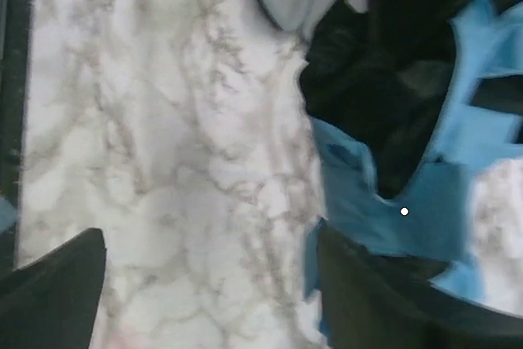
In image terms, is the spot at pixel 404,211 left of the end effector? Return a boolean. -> false
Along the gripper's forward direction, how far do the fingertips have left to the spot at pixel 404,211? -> 7 millimetres
